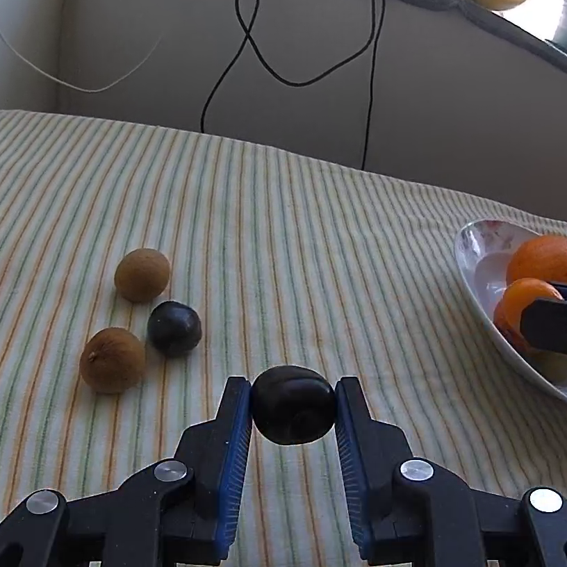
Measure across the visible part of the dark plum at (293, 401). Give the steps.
Actual size ≈ 2.2 cm
Edge pixels: (293, 365), (293, 445)
Apparent size = 445 − 365 = 80 px
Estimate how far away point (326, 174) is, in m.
0.338
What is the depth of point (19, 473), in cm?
12.0
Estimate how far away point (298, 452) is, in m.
0.160
